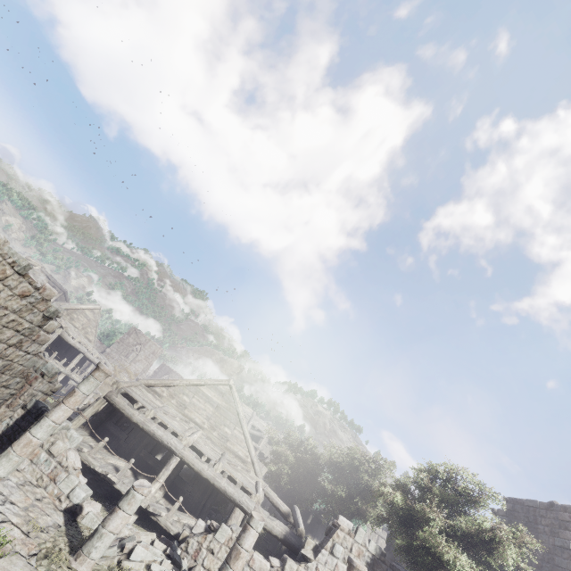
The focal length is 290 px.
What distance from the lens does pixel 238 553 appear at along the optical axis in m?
8.11

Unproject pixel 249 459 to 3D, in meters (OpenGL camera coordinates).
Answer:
(-1.97, -9.46, -15.56)

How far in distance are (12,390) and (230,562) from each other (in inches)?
373

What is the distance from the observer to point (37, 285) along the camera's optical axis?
8.38 meters

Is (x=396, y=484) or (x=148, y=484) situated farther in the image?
(x=396, y=484)

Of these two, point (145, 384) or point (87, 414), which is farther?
point (145, 384)

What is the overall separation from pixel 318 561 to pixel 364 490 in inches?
593

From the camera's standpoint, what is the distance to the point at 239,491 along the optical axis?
42.6ft

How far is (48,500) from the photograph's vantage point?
374 inches

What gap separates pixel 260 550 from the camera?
16719 mm

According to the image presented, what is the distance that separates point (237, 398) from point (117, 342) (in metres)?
35.0

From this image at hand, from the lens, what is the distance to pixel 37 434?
8.40 m

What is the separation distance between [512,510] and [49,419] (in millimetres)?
25175

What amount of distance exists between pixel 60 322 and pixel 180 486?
18.5 metres

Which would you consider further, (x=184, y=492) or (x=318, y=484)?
(x=318, y=484)

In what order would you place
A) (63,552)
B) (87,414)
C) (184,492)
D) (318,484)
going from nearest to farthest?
(63,552)
(87,414)
(184,492)
(318,484)

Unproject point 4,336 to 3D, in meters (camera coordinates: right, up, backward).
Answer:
(-8.34, -1.52, -8.46)

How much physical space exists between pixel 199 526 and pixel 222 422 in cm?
578

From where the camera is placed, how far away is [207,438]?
51.1 feet

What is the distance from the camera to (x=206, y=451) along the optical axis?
14.0 m

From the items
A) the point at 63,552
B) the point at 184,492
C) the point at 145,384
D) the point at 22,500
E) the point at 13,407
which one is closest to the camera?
the point at 63,552

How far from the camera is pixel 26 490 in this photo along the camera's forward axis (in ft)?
29.9

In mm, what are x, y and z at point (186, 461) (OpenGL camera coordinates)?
(-4505, -8052, -13047)
